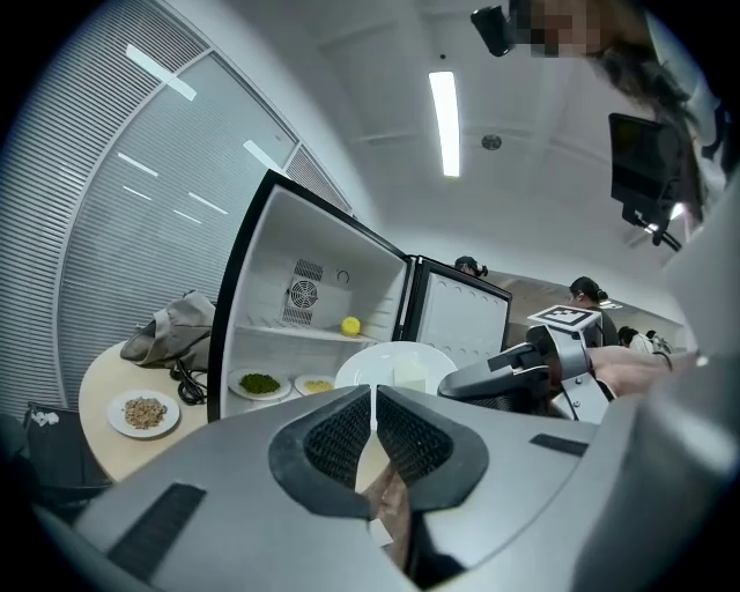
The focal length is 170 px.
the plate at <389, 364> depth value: 0.22 m.
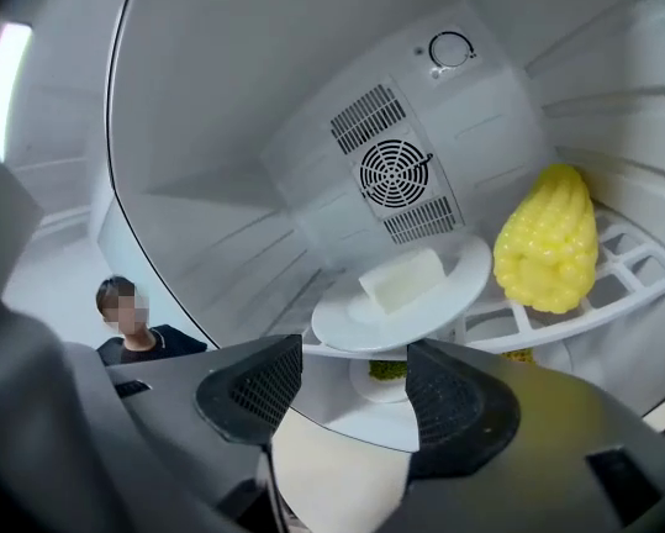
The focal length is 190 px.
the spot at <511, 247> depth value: 0.06 m.
